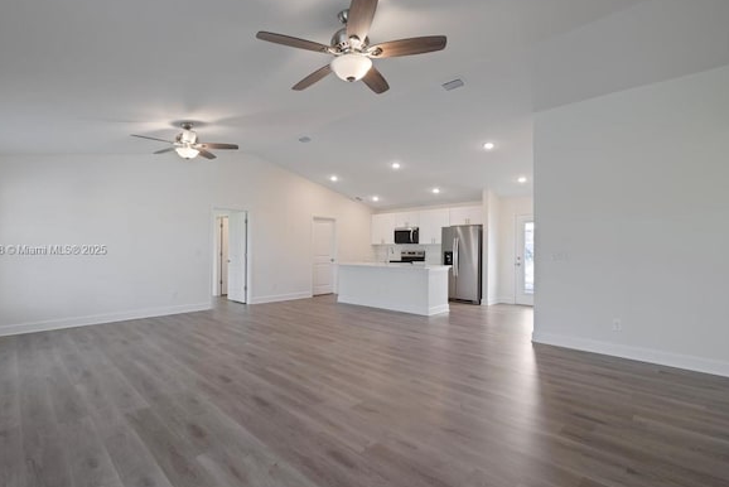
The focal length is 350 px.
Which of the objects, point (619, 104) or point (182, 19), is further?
point (619, 104)

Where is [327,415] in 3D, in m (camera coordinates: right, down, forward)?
(-0.28, 1.28, 2.56)

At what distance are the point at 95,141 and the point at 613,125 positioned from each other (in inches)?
261

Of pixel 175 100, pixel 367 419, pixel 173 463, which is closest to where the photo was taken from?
pixel 173 463

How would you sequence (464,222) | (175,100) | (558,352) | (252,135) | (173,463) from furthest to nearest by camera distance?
1. (464,222)
2. (252,135)
3. (558,352)
4. (175,100)
5. (173,463)

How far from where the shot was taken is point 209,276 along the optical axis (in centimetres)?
703

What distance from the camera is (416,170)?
24.0 feet

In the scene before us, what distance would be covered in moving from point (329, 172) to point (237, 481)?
6.97m

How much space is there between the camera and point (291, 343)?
14.7 ft

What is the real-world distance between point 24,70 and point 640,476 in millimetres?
4702

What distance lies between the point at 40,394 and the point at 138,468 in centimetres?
180

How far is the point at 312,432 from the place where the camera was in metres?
2.33

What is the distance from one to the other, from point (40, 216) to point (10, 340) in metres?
1.82

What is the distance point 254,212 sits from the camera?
7.80 m

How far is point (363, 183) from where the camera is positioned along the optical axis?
338 inches

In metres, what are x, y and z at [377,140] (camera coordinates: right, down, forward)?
(0.21, -1.77, 6.11)

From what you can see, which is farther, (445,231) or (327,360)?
(445,231)

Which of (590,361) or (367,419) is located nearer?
(367,419)

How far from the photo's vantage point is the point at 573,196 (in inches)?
176

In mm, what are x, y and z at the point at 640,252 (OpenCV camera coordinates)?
(3036, 110, 4010)

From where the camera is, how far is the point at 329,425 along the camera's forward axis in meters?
2.41

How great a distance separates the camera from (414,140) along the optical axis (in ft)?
19.5

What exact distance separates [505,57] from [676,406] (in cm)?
337
